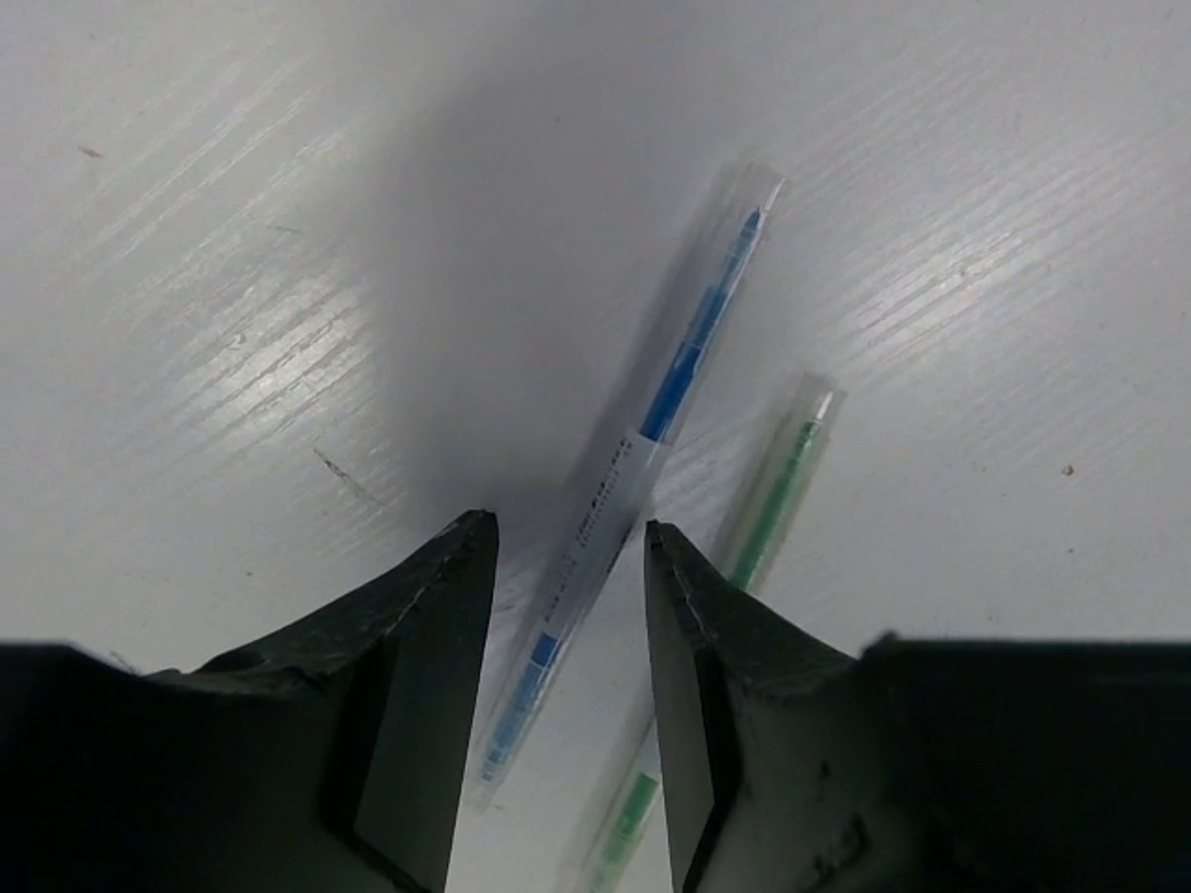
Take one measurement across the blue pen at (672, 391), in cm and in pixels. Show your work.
Real size ~ 14.3 cm
Endpoints: (482, 759), (782, 181)
Size in pixels = sqrt((782 - 482)**2 + (759 - 181)**2) = 651 px
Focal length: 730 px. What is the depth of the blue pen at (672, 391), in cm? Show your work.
Distance from the camera = focal length * real size / size in pixels = 730 * 14.3 / 651 = 16.0 cm
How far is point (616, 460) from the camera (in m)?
0.151
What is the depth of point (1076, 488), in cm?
17.2
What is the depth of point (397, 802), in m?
0.083
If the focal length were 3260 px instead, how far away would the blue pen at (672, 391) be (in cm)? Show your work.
Distance from the camera = focal length * real size / size in pixels = 3260 * 14.3 / 651 = 71.6 cm
